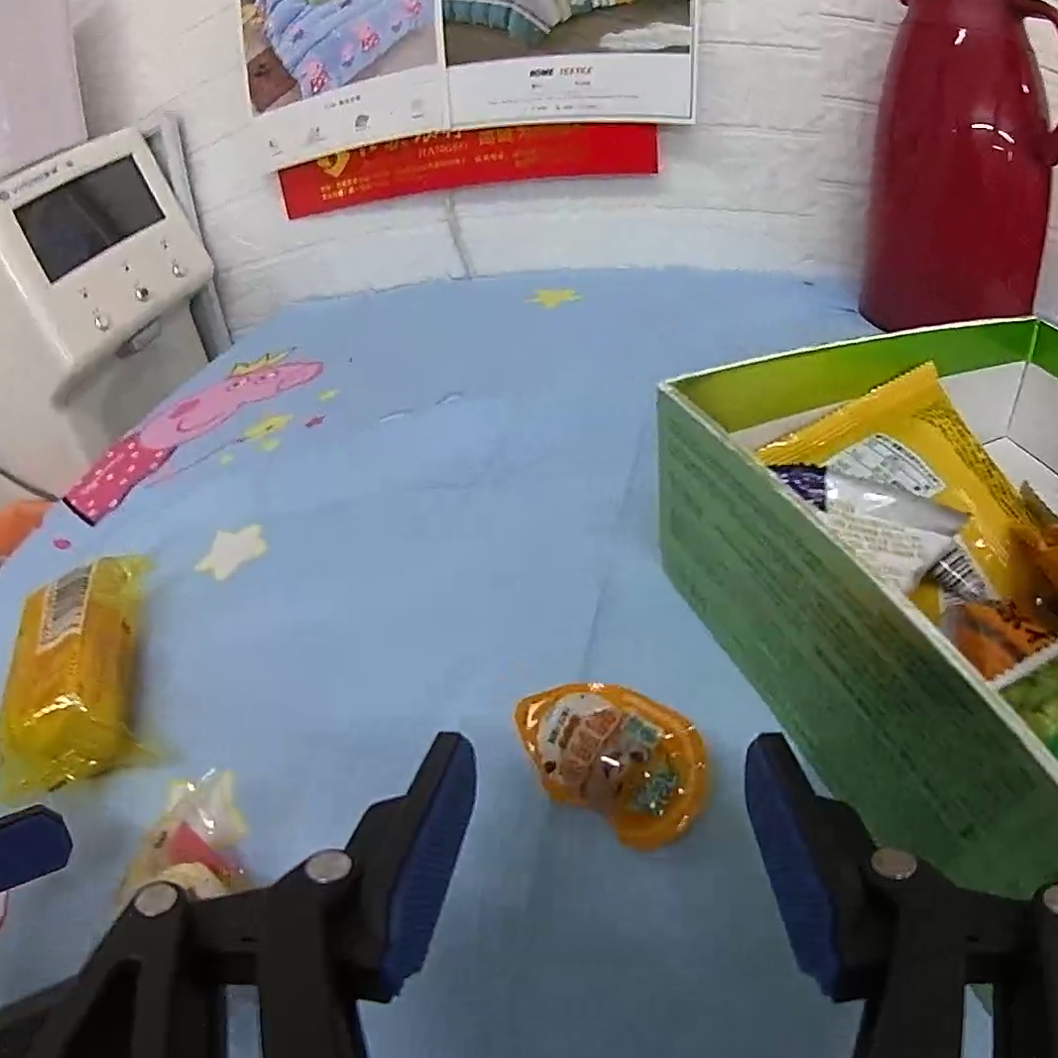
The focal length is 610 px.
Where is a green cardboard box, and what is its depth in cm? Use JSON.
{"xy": [840, 644], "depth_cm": 11.5}
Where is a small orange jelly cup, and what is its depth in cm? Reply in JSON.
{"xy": [613, 762], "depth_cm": 13.2}
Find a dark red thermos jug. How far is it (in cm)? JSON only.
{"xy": [962, 149], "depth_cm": 25.3}
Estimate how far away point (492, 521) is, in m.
0.233
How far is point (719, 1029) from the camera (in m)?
0.105
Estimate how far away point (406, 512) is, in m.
0.242
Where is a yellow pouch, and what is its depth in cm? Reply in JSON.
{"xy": [901, 445], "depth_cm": 16.9}
